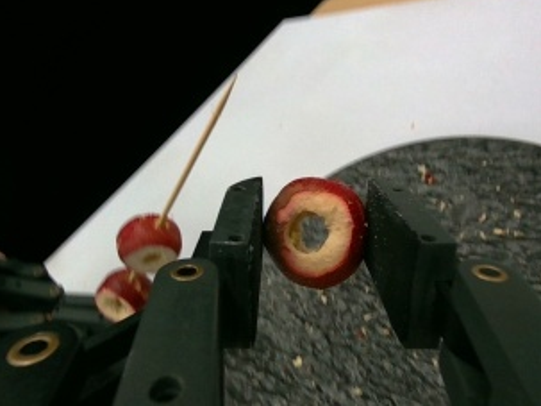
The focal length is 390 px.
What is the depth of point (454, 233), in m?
0.192
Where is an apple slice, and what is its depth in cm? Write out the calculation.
Pixel: (316, 204)
Edge pixels: (315, 177), (315, 287)
Apparent size = 287 - 177 = 110 px
True size ≈ 3.0 cm
Distance from the camera = focal length · true size / apparent size = 390 · 3.0 / 110 = 10.6 cm
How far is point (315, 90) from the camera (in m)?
0.394
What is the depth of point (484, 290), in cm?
6.4
